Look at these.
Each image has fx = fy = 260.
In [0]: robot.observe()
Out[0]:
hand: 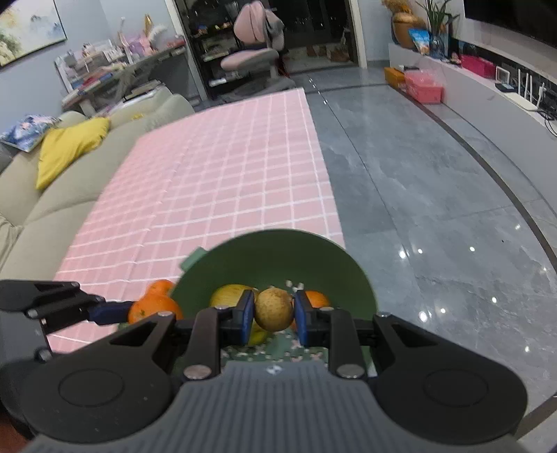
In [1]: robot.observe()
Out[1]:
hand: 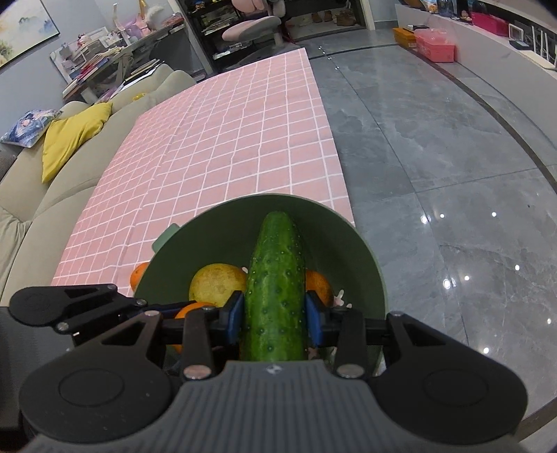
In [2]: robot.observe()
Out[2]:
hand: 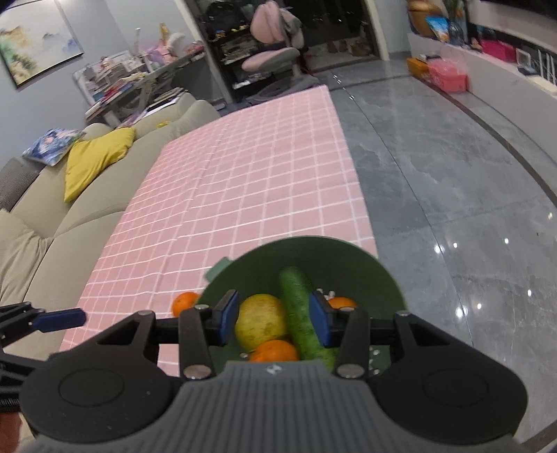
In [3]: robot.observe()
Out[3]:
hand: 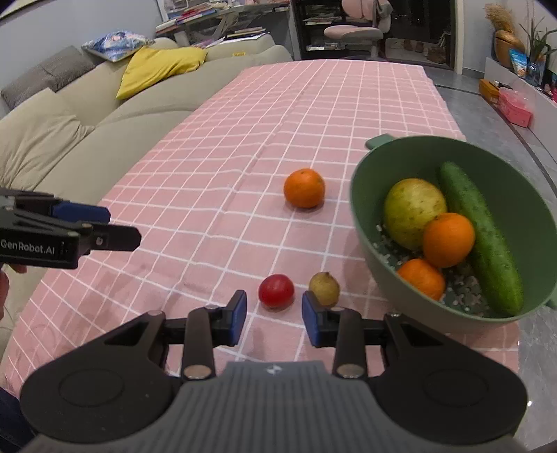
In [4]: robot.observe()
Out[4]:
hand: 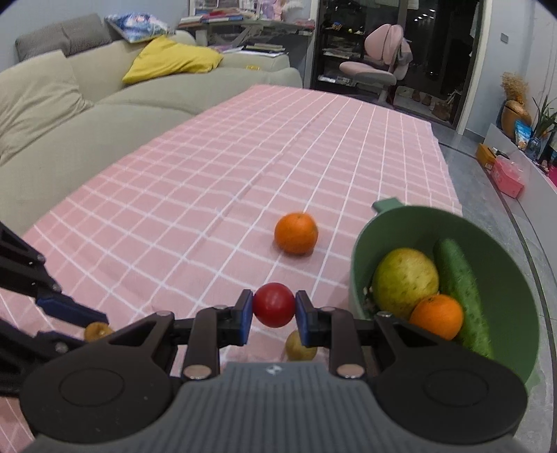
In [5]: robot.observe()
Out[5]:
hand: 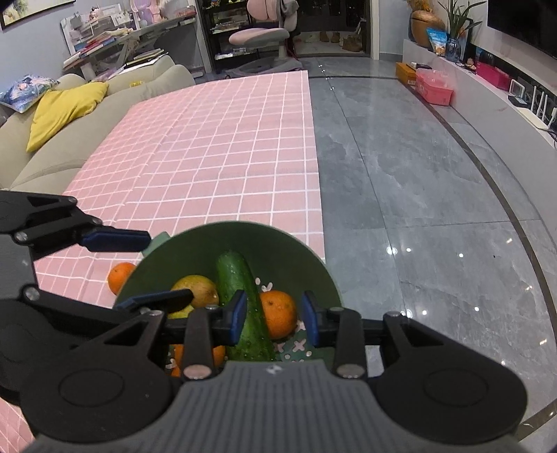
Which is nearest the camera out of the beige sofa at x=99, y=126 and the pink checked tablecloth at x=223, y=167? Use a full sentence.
Weighing the beige sofa at x=99, y=126 against the pink checked tablecloth at x=223, y=167 for camera distance, the nearer is the pink checked tablecloth.
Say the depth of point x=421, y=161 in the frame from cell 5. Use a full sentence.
The estimated depth of point x=421, y=161 in the frame from cell 5 from the camera is 40.0 in.
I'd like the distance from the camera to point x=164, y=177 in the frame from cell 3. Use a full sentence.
Measured from the camera, point x=164, y=177 in the frame from cell 3 is 16.4 in away.
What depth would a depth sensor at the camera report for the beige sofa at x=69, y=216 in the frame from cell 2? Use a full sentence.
The image puts the beige sofa at x=69, y=216 in the frame from cell 2 at a depth of 36.6 in.
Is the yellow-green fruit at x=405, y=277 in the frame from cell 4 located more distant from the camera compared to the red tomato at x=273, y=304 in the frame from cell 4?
yes
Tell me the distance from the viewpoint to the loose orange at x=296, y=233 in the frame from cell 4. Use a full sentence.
By my estimate, the loose orange at x=296, y=233 in the frame from cell 4 is 10.5 in from the camera.
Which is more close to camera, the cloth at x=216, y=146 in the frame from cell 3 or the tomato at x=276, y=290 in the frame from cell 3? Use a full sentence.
Checking the cloth at x=216, y=146 in the frame from cell 3 against the tomato at x=276, y=290 in the frame from cell 3, the one with less depth is the tomato.
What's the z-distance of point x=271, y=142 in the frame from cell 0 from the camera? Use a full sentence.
The scene depth at point x=271, y=142 in the frame from cell 0 is 22.5 in.
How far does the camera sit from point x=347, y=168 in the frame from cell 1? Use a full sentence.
The distance from the camera to point x=347, y=168 in the frame from cell 1 comes out to 35.4 in.
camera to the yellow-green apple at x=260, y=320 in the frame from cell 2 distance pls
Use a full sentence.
The yellow-green apple at x=260, y=320 in the frame from cell 2 sits 9.2 in from the camera.
